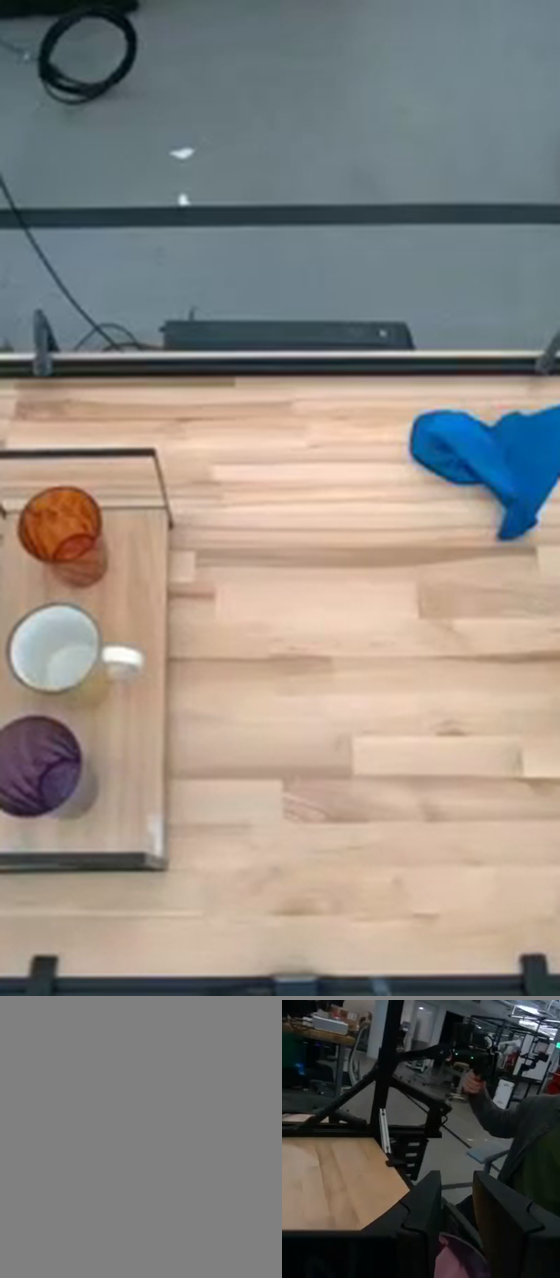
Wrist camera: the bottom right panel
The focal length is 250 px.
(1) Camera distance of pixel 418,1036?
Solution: About 5.43 meters.
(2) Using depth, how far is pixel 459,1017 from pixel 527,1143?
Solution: About 5.44 meters.
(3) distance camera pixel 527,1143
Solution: About 0.82 meters.
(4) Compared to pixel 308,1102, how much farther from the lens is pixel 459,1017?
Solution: About 2.68 meters.
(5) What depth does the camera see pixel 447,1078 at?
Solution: About 5.43 meters.
